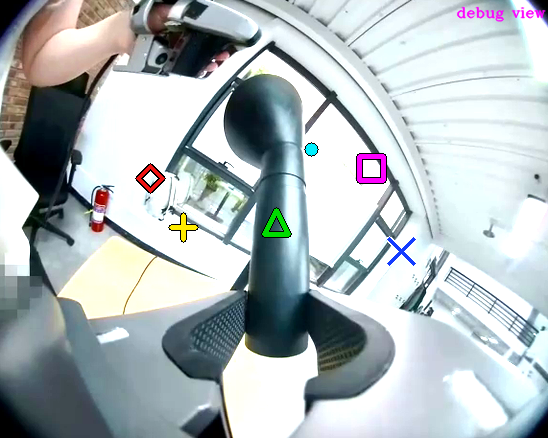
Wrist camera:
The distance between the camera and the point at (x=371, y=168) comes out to 179 centimetres.
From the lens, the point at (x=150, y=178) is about 105 centimetres away.
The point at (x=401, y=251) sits 204 centimetres from the camera.
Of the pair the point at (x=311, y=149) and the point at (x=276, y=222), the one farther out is the point at (x=311, y=149).
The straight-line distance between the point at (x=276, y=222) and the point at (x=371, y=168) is 231 centimetres.
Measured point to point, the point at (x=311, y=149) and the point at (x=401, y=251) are 235 centimetres apart.
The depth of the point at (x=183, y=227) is 136 centimetres.
